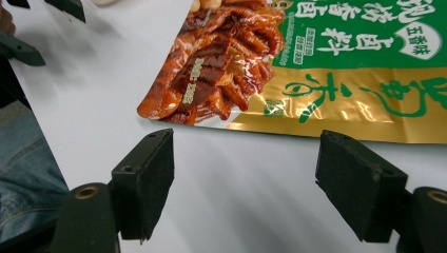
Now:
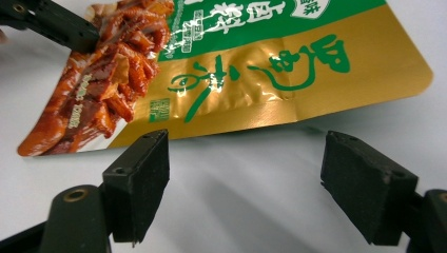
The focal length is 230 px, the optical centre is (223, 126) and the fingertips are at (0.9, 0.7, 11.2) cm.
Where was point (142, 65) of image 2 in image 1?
[258, 65]
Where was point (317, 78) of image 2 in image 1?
[429, 112]
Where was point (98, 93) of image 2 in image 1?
[213, 78]
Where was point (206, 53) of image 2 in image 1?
[318, 68]
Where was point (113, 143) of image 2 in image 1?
[230, 126]
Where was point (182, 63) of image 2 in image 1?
[295, 72]
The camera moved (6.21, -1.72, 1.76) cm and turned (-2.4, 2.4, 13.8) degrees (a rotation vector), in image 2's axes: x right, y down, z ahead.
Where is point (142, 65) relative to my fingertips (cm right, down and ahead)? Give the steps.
Same point in image 1: (258, 65)
Lens distortion: small
Corrected for the turn = (258, 65) rotated by (2.4, -2.4, -13.8) degrees = (232, 49)
Shift in x = 232 − 142 = 90 px
Pixels from centre = 232 − 223 = 9 px
Depth = (focal length × move right − pixels from centre × move ahead) ÷ shift = (230 × 6.21 − 9 × 1.76) ÷ 90 = (1428.3 − 15.84) ÷ 90 = 1412.46 ÷ 90 = 15.7 cm
Right of the camera = (x − centre x) × depth ÷ focal length = (142 − 223) × 15.7 ÷ 230 = -5.5 cm
Down from the camera = (y − centre y) × depth ÷ focal length = (65 − 126) × 15.7 ÷ 230 = -4.2 cm
Offset = (right, down, depth) − fingertips = (-5.5, -4.2, 15.7) − (0.9, 0.7, 11.2) = (-6.4, -4.9, 4.5) cm
Between the fingers? no
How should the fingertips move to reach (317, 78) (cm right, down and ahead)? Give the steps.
Same point in image 1: (429, 112)
Lens distortion: small
Corrected for the turn = (429, 112) rotated by (2.4, -2.4, -13.8) degrees = (404, 57)
Shift in x = 404 − 317 = 87 px
Pixels from centre = 404 − 223 = 181 px
Depth = (focal length × move right − pixels from centre × move ahead) ÷ shift = (230 × 6.21 − 181 × 1.76) ÷ 87 = (1428.3 − 318.56) ÷ 87 = 1109.74 ÷ 87 = 12.8 cm
Right of the camera = (x − centre x) × depth ÷ focal length = (317 − 223) × 12.8 ÷ 230 = 5.2 cm
Down from the camera = (y − centre y) × depth ÷ focal length = (78 − 126) × 12.8 ÷ 230 = -2.7 cm
Offset = (right, down, depth) − fingertips = (5.2, -2.7, 12.8) − (0.9, 0.7, 11.2) = (4.3, -3.4, 1.6) cm
Between the fingers? no
